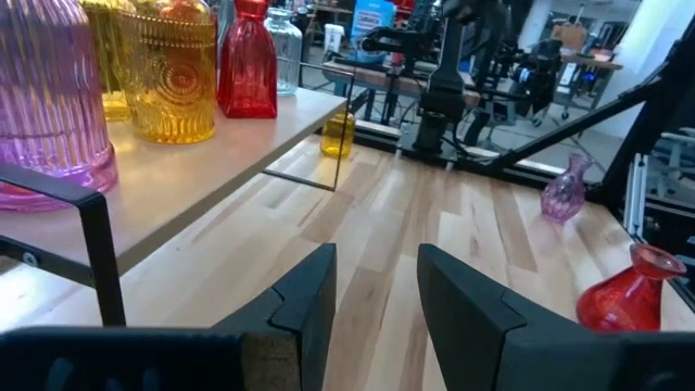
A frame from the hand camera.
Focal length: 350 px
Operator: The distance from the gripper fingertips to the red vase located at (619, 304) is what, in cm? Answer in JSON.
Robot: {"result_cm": 35.1}
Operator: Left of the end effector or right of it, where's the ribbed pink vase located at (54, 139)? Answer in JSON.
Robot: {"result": "left"}
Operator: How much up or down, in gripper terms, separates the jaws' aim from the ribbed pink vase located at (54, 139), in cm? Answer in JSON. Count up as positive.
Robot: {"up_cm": 2.5}
